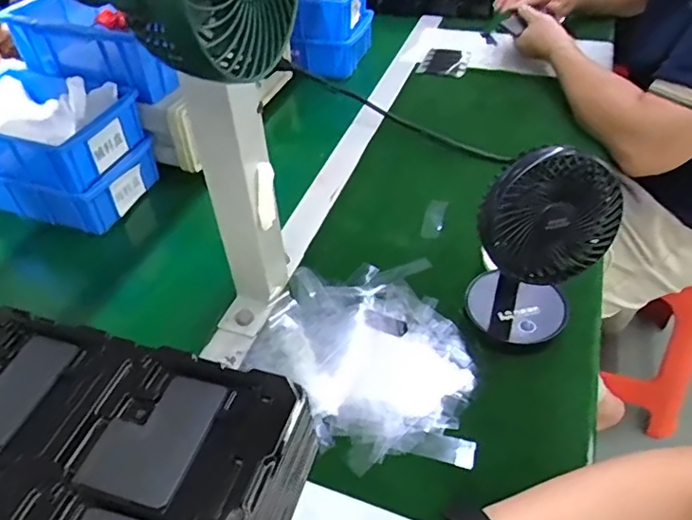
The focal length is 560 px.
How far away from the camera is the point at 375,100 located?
0.94 metres

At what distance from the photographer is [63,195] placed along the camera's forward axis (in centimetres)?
63.0

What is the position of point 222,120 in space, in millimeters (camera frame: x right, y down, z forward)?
(-94, -105, 424)

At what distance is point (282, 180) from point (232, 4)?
2.082 feet

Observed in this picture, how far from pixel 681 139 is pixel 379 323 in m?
0.65

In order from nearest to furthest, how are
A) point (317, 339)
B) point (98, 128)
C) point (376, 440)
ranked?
1. point (376, 440)
2. point (317, 339)
3. point (98, 128)

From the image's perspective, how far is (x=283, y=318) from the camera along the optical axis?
55.4cm

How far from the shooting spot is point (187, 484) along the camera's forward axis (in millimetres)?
355

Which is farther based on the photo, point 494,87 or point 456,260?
point 494,87

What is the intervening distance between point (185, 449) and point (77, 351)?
130mm

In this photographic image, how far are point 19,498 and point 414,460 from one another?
275 millimetres

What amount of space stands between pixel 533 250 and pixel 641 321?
1627 mm

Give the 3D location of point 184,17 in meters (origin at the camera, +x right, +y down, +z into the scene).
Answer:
(-0.071, -0.106, 0.245)

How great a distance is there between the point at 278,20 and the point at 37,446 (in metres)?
0.31

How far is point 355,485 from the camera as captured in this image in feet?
1.40

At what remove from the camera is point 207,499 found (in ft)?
1.13

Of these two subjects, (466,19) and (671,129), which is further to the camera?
(466,19)

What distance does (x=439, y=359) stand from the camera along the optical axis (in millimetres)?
507

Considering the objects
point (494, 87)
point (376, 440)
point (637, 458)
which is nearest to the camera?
point (637, 458)

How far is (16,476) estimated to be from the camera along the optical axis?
0.36 meters

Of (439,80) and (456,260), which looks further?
(439,80)

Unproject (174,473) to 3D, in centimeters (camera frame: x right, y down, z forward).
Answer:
(-11.0, 13.7, 35.9)

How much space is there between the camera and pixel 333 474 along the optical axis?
434 millimetres
